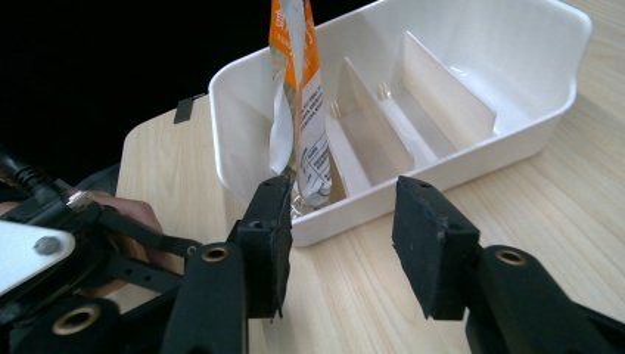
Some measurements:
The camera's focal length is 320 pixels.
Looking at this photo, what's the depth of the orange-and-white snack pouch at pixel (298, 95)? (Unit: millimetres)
195

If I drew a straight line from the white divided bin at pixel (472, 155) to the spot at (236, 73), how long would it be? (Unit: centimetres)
19.3

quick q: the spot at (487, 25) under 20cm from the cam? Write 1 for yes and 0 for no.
0

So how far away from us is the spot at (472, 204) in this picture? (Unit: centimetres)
23.1

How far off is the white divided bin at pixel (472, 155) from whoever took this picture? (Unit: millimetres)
205

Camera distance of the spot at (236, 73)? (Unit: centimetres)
26.8

